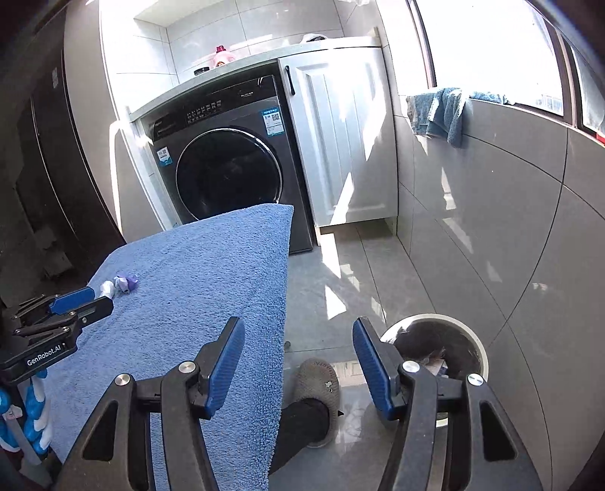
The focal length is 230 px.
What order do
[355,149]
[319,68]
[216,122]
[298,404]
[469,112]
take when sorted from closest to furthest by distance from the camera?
[469,112] < [298,404] < [319,68] < [216,122] < [355,149]

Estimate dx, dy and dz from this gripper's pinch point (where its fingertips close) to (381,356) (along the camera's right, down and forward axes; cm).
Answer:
(3.1, 0.0, -4.7)

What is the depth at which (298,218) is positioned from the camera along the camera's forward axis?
103.6cm

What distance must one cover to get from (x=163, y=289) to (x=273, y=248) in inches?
8.35

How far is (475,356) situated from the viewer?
34.8cm

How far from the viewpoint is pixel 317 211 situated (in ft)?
3.43

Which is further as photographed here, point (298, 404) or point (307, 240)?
point (307, 240)

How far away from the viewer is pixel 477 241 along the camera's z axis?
16.77 inches

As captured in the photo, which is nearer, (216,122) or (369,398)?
(369,398)

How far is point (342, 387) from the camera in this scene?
615 mm

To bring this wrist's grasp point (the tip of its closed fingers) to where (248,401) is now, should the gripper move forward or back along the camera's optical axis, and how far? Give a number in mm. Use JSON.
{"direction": "forward", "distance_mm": 62}

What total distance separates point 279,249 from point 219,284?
11.9 centimetres

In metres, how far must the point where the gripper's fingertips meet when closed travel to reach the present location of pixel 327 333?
0.69

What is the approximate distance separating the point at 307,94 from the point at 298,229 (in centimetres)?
60.7

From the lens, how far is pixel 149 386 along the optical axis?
64 mm

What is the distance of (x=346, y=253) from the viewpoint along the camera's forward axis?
1090 millimetres

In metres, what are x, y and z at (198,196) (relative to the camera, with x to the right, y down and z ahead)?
(-0.448, -0.297, 0.941)

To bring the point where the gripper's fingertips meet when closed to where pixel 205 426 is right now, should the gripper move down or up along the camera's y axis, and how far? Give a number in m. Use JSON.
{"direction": "down", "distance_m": 0.124}

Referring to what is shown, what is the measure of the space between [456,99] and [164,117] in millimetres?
1044

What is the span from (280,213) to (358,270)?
596mm

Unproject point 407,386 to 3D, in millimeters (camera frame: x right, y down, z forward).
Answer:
(39, 44, 68)

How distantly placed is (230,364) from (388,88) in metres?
1.00

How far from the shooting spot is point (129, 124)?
2.315ft

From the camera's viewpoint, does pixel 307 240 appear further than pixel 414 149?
Yes

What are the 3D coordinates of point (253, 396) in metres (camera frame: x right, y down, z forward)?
(-0.044, 0.130, 0.196)

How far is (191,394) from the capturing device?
0.06 meters

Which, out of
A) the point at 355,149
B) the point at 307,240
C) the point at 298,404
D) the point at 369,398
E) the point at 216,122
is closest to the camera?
the point at 298,404
